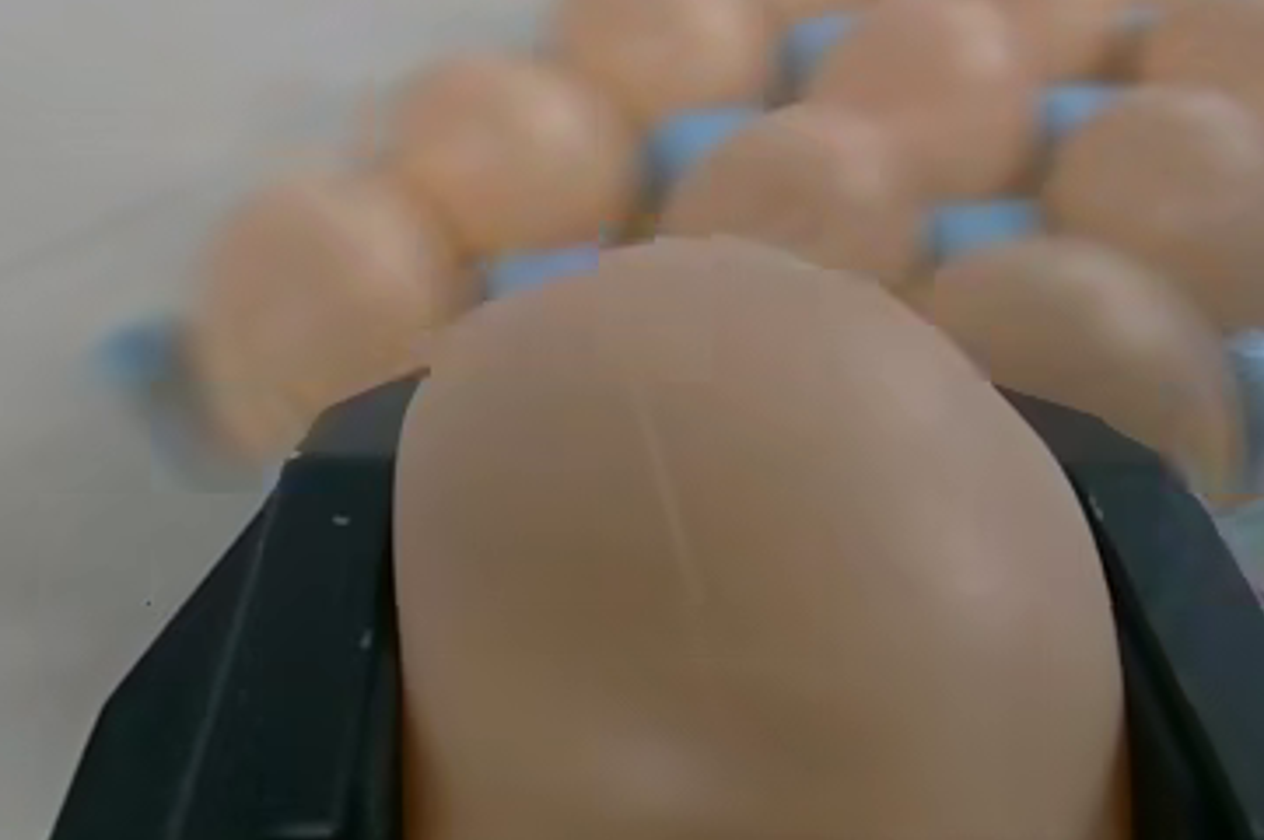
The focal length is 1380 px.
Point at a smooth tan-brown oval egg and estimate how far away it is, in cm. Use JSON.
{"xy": [765, 754], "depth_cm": 5.9}
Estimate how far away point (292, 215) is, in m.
0.196
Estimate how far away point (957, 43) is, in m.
0.226
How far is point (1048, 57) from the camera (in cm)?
25.0
